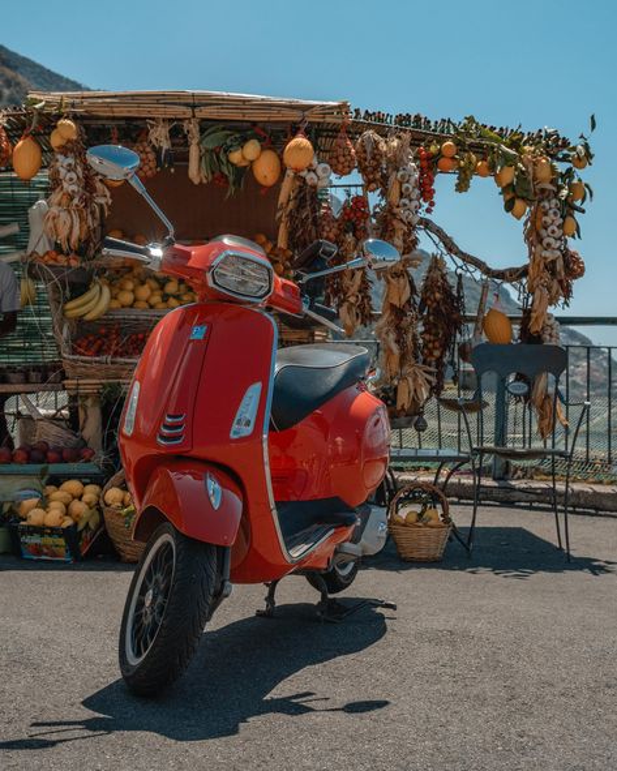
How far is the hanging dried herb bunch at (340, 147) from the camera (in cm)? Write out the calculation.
Edges: (343, 124), (343, 177)
Actual size ≈ 36.6 cm
Size in the image = 177 − 124 = 53 px
Focal length ≈ 1080 px
Depth = focal length × actual size / size in the image = 1080 × 36.6 / 53 = 745.8 cm
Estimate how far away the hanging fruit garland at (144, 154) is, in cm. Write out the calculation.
Edges: (142, 130), (152, 178)
Actual size ≈ 35.6 cm
Size in the image = √((152 − 142)² + (178 − 130)²) = 49 px
Depth = focal length × actual size / size in the image = 1080 × 35.6 / 49 = 784.7 cm
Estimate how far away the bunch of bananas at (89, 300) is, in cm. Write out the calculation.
Edges: (66, 318), (108, 286)
Actual size ≈ 39.0 cm
Size in the image = √((108 − 66)² + (318 − 286)²) = 53 px
Depth = focal length × actual size / size in the image = 1080 × 39.0 / 53 = 794.7 cm
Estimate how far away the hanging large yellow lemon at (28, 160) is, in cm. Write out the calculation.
Edges: (27, 134), (26, 180)
Actual size ≈ 32.6 cm
Size in the image = √((27 − 26)² + (180 − 134)²) = 46 px
Depth = focal length × actual size / size in the image = 1080 × 32.6 / 46 = 765.4 cm
